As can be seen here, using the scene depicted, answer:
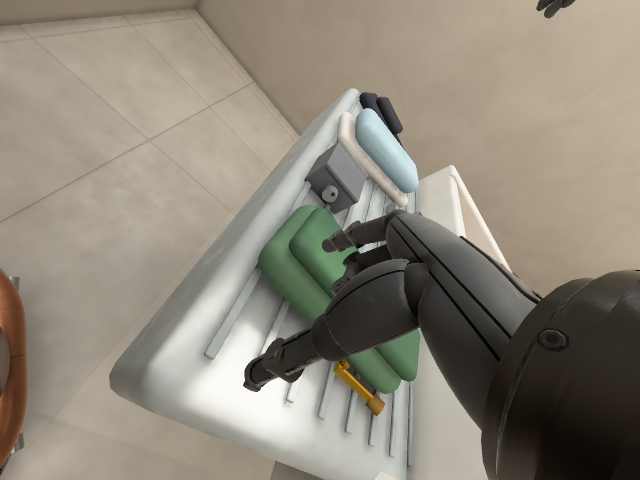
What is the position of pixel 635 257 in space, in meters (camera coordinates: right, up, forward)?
(2.394, -0.133, 1.829)

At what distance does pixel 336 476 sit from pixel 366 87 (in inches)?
71.20

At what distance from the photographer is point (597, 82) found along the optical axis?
124.6 centimetres

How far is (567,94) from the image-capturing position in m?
1.31

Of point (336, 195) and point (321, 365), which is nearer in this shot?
point (321, 365)

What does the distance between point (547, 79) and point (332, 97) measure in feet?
3.92

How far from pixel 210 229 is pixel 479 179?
1827 millimetres

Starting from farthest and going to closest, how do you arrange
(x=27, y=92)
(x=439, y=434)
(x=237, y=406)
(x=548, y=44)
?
(x=548, y=44)
(x=27, y=92)
(x=439, y=434)
(x=237, y=406)

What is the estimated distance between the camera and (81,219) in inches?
31.91

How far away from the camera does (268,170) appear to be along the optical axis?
5.031 feet

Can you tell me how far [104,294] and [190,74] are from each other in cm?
121.9

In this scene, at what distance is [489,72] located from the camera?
52.60 inches

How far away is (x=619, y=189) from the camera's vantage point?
5.084 feet

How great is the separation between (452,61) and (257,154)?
4.046 feet

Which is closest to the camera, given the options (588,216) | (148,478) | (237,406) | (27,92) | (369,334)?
(369,334)

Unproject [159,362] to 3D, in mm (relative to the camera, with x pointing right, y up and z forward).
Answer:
(-143, -109, 215)

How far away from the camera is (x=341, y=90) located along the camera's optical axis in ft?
5.26

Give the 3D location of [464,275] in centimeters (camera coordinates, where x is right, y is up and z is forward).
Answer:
(4.0, -1.0, 6.6)

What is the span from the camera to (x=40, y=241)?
2.386ft

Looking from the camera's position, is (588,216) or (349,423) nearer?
(349,423)

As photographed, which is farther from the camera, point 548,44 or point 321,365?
point 548,44

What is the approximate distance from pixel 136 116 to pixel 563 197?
8.472 ft

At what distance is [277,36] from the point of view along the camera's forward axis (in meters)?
1.50
